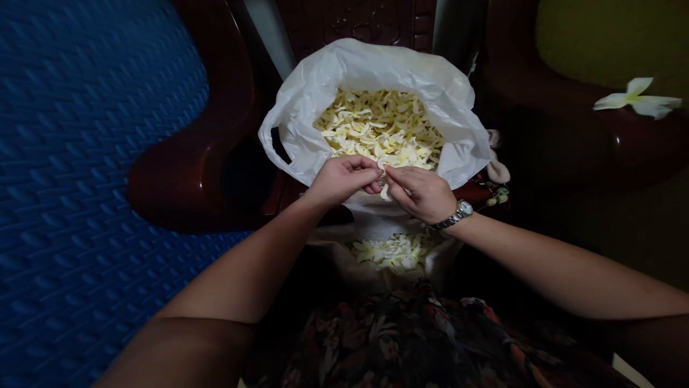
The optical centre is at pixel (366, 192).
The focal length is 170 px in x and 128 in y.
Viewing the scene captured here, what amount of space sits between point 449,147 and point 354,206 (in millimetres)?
294

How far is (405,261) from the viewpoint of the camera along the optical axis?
0.47 metres

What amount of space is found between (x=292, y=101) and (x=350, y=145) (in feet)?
0.58

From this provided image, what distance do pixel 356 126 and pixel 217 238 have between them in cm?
51.7

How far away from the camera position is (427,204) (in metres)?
0.21

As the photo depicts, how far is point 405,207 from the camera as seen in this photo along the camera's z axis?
23.8 centimetres

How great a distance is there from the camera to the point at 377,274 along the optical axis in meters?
0.47

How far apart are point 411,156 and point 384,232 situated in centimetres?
27.9

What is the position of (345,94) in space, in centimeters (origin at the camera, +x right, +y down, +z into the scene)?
(-5.1, -31.8, 41.7)

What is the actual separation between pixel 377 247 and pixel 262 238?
37.7 cm

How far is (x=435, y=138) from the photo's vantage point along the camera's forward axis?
497 millimetres

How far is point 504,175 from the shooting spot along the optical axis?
1.315 feet

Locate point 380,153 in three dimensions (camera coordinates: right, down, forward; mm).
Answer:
(40, -147, 482)

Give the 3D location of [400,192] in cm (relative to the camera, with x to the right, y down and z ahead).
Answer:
(4.7, 0.1, 23.7)

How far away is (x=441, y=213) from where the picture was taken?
8.67 inches

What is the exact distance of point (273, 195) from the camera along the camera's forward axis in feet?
1.56

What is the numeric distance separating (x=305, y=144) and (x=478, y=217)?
0.39 m

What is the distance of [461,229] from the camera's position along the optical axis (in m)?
0.23
